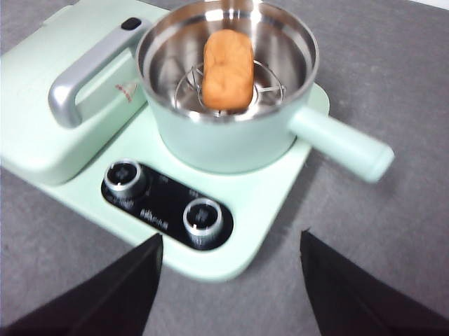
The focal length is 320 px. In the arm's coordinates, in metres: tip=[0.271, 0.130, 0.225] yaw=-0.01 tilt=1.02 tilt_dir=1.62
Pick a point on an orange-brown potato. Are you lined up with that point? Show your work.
Orange-brown potato: at (226, 68)
Spot straight below the gripper: (246, 335)
Gap right in the picture ≈ -0.010 m
Gap up in the picture ≈ 0.179 m
Picture right, in the arm's axes = (cos(yaw), sin(yaw)) = (cos(-0.01), sin(-0.01)) = (1.000, -0.010)
Picture up, in the arm's axes = (-sin(yaw), cos(yaw)) = (0.010, 1.000)
Move = gap right · picture right + gap up · picture up = -0.010 · (1.000, -0.010) + 0.179 · (0.010, 1.000) = (-0.008, 0.179) m
Target = tip + move = (0.271, 0.130) + (-0.008, 0.179) = (0.263, 0.309) m
Length of the move = √((-0.008)² + 0.179²) = 0.179 m
Lined up (within 0.02 m)? 0.179 ≥ 0.02, so no
